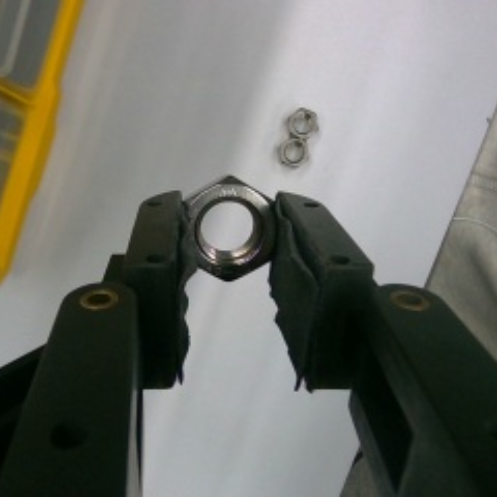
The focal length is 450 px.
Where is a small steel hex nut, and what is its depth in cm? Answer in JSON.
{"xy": [232, 264], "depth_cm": 11.0}
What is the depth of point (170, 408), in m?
0.363
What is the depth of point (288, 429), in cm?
36.0
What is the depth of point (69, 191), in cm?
35.3
